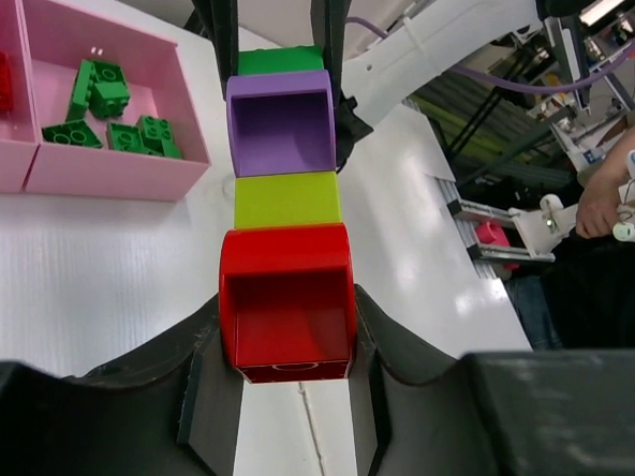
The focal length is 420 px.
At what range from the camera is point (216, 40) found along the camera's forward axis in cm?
14.9

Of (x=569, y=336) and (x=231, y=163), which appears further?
(x=569, y=336)

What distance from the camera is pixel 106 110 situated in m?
0.43

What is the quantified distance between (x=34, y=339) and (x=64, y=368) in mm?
31

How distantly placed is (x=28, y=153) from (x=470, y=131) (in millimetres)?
3223

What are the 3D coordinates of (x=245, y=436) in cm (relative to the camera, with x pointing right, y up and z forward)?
(-6.7, -18.4, 38.5)

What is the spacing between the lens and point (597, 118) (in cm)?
274.7

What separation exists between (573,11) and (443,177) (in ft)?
1.93

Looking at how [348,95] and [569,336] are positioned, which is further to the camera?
[569,336]

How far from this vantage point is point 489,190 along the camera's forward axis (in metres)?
2.95

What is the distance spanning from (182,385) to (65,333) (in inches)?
12.43

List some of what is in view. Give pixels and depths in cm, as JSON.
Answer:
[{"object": "red brick", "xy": [288, 303], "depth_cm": 11.2}, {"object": "pink tray", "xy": [107, 180], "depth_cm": 38.2}]

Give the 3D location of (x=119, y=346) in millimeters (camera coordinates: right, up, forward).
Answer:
(-167, -92, 352)

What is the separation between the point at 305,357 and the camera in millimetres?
108

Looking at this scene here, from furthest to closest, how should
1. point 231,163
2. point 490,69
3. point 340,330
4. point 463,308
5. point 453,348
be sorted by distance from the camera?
point 490,69
point 463,308
point 453,348
point 231,163
point 340,330

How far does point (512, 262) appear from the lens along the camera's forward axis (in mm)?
968

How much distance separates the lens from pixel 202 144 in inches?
16.84

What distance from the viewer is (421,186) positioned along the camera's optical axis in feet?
2.84
